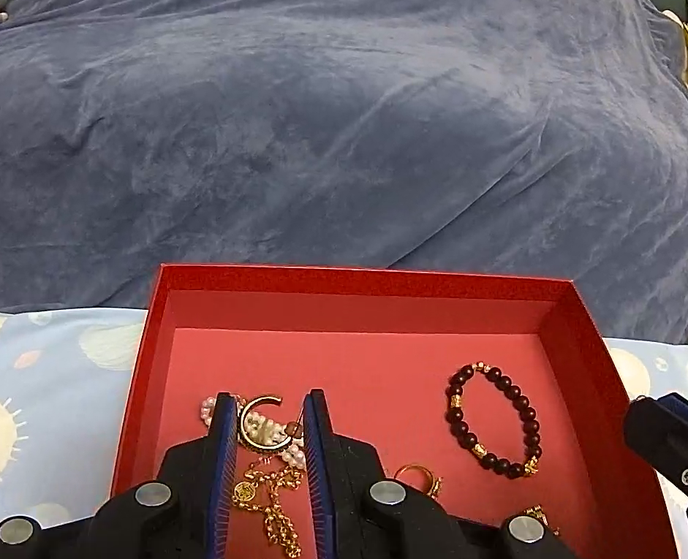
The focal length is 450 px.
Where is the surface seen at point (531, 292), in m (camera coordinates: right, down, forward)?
(0.114, 0.007, 0.259)

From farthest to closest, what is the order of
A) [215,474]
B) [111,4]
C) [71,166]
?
[111,4], [71,166], [215,474]

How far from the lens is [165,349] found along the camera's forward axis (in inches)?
8.59

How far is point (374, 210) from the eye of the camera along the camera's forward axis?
0.65 metres

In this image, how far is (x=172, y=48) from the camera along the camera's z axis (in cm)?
58.5

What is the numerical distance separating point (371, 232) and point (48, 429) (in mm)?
541

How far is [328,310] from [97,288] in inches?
22.73

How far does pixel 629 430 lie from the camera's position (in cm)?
13.1

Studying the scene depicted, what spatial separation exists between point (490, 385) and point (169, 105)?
0.53 m

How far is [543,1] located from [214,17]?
2.584ft

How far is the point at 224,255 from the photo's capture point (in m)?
0.66

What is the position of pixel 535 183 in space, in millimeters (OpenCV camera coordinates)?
(311, -153, 674)

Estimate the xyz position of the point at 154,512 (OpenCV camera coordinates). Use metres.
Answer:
(-0.030, 0.039, 0.063)

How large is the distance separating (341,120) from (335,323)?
417 mm

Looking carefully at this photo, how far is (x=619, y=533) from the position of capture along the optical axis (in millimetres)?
179

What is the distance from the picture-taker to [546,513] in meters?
0.20

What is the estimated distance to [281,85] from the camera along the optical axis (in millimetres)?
574

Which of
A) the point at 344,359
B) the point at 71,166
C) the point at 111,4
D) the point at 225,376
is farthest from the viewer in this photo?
the point at 111,4

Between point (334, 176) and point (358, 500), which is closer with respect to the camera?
point (358, 500)

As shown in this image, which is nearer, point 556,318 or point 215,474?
point 215,474

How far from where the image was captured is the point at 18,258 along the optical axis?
621 mm

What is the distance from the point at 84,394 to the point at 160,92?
0.48 m
